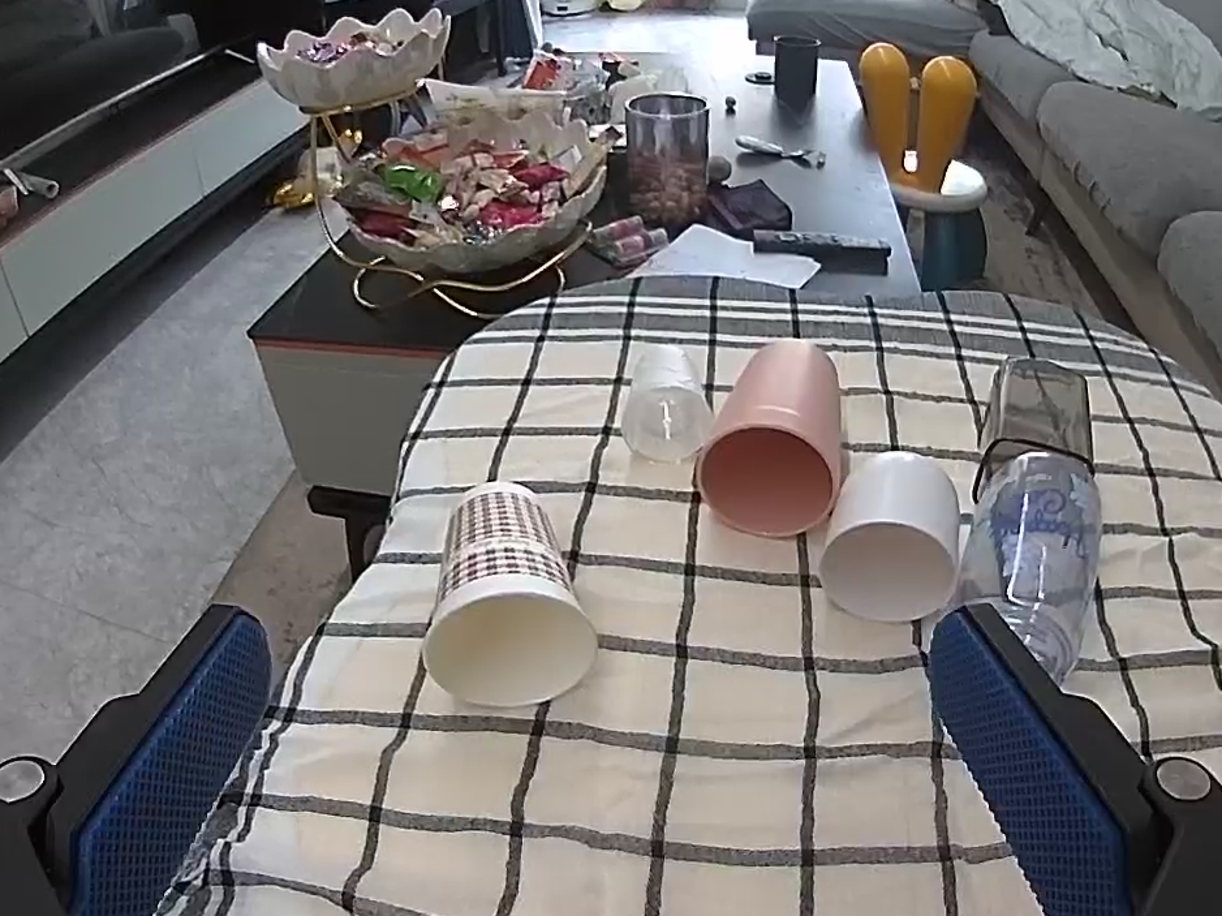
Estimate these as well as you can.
Should someone behind the camera, looking the same way, grab the white cup at x=895, y=533 with their right or left hand if they want to reach across their body? Left.
To bring the plaid paper cup at x=504, y=598 into the middle of the view after focusing on the pink cup at x=777, y=439, should I tell the operator to pan left or right? Left.
If this photo were mirrored left-to-right, would the white cup at x=895, y=533 then appear to the right of the plaid paper cup at x=504, y=598? No.
With image rows numbered from the top starting at zero, is the row number of the pink cup at x=777, y=439 smaller than that of the plaid paper cup at x=504, y=598? Yes.
